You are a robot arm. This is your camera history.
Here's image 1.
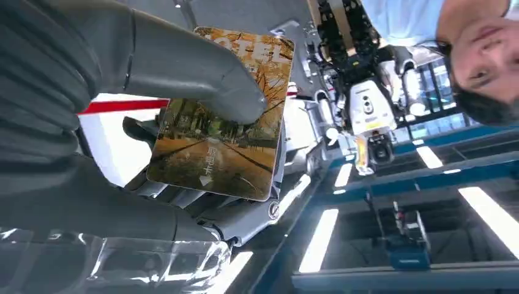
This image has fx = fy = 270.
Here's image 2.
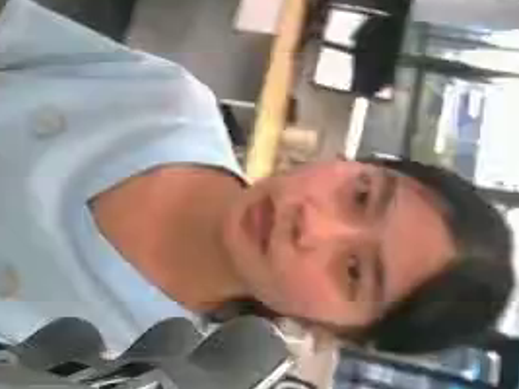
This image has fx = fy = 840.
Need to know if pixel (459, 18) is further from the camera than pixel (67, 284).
yes
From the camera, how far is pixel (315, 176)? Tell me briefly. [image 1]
Maybe 5.07 m.
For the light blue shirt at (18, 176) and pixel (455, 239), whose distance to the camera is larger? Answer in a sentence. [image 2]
That would be the light blue shirt at (18, 176).
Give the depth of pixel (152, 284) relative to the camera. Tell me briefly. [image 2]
Close to 0.80 m.
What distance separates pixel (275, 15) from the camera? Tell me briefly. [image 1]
About 2.77 m from the camera.
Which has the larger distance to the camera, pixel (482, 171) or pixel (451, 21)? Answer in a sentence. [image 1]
Pixel (482, 171) is more distant.
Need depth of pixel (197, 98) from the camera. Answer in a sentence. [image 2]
The camera is 0.88 m from pixel (197, 98).
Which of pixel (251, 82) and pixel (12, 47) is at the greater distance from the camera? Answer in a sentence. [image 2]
That would be pixel (251, 82).
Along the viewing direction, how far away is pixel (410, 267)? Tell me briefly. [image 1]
Roughly 1.74 m from the viewpoint.
